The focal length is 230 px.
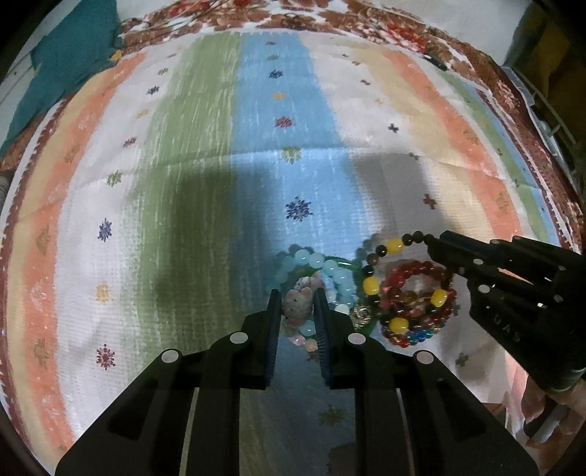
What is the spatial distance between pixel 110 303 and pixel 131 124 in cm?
22.3

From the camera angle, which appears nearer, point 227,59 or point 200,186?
point 200,186

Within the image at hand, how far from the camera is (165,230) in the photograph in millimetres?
167

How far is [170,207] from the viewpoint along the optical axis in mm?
175

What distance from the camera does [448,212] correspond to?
0.213m

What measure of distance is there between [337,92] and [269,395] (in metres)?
0.350

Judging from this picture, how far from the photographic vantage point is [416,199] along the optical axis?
210 mm

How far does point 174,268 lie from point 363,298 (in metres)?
0.154

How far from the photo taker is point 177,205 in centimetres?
17.7

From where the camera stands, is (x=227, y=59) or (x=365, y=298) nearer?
(x=365, y=298)

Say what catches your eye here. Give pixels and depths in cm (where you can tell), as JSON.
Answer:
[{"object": "pink cat charm bracelet", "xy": [299, 307]}, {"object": "teal cloth", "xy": [62, 62]}, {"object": "red bead bracelet", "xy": [414, 293]}, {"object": "striped cloth", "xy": [182, 182], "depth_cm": 18.5}]

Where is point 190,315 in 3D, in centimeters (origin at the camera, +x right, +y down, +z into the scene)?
(-8.0, 5.5, 14.9)

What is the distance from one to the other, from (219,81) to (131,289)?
11.17 inches

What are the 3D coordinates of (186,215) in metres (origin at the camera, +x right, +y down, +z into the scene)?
(-0.094, -0.023, 0.175)

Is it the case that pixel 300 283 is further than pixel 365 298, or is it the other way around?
pixel 365 298

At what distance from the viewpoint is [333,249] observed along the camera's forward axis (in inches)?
7.22

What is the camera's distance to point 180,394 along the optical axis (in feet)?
0.168

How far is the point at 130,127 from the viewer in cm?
20.1
